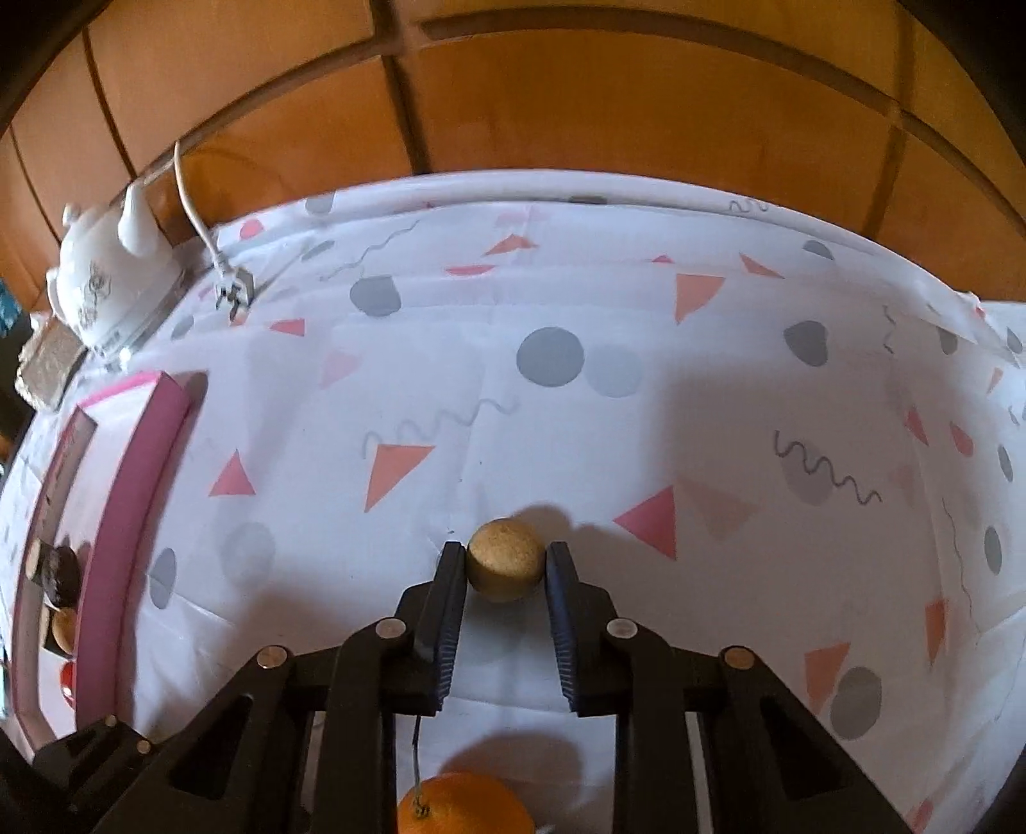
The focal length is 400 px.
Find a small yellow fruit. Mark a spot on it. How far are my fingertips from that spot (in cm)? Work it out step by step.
Where the fingertips would meet: pixel (508, 556), depth ≈ 12.9 cm
Small yellow fruit: pixel (504, 551), depth ≈ 11.3 cm
Forward = object depth − fingertip depth = 11.3 − 12.9 = -1.6 cm
Right of the fingertips ≈ -0.1 cm
Down from the fingertips ≈ -0.6 cm
Distance = √(forward² + right² + down²) = √((-1.6)² + (-0.1)² + (-0.6)²) = 1.7 cm
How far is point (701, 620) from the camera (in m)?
0.11
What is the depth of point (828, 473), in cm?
13.2
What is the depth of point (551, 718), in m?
0.10
